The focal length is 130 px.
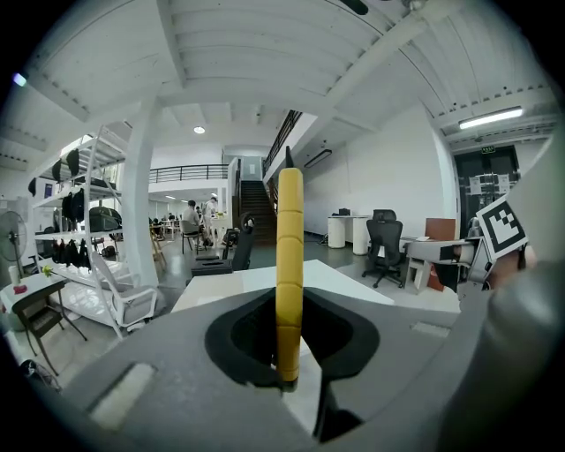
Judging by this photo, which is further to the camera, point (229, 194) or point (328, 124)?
point (229, 194)

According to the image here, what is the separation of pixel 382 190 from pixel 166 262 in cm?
445.1

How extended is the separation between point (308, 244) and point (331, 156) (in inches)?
102.30

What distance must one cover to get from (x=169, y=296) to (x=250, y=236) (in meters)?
1.267

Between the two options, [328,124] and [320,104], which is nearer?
[320,104]

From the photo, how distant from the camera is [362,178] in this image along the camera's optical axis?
8.630 feet

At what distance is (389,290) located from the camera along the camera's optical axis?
150.3 centimetres

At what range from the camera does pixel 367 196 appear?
255.0 centimetres

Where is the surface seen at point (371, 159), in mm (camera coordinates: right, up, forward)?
(1780, 1284, 2323)

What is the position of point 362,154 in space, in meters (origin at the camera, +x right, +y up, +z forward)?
(1.707, 1.489, 2.514)

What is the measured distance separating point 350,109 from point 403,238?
2.241 metres

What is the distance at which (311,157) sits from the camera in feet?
12.890

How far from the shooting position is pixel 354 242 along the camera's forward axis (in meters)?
2.423

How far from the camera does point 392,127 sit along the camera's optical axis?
171.1cm

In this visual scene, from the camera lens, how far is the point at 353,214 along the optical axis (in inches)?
117.37

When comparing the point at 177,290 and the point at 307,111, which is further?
the point at 307,111

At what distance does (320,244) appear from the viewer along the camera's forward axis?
3.368 meters

